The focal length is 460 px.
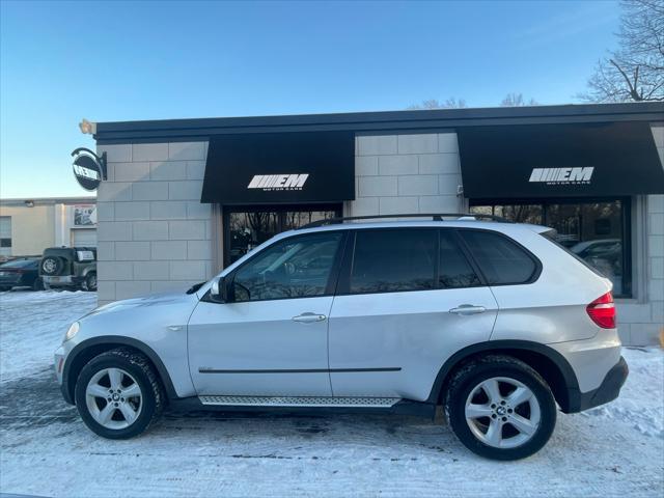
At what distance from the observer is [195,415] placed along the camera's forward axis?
453 cm

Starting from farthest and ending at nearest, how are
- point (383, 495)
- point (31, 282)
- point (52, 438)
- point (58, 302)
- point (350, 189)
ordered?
point (31, 282)
point (58, 302)
point (350, 189)
point (52, 438)
point (383, 495)

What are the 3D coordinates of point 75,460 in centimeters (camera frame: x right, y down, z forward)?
(-205, 169, 366)

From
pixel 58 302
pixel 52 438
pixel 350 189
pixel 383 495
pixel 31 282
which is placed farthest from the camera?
pixel 31 282

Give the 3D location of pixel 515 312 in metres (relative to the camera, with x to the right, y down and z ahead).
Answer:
(1.40, 0.49, 3.50)

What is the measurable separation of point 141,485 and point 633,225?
25.6 feet

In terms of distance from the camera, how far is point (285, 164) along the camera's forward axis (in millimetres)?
7477

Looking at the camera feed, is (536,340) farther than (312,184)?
No

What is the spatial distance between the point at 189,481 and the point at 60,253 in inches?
660

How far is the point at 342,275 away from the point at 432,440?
5.33 ft

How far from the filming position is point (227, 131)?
795cm

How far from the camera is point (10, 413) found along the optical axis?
477 centimetres

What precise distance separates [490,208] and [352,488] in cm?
590

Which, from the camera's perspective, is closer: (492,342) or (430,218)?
(492,342)

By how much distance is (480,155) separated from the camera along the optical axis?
23.9 feet

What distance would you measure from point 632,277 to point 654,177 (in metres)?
1.66

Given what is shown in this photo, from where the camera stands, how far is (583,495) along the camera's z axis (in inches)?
123

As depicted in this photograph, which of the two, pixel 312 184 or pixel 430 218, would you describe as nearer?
pixel 430 218

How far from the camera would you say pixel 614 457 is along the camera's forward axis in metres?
3.67

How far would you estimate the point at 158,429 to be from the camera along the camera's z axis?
13.7ft

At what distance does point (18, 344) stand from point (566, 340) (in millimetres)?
8560

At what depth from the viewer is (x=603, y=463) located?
3.57 m

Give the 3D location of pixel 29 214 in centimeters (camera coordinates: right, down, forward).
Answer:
(-2082, -239, 3156)
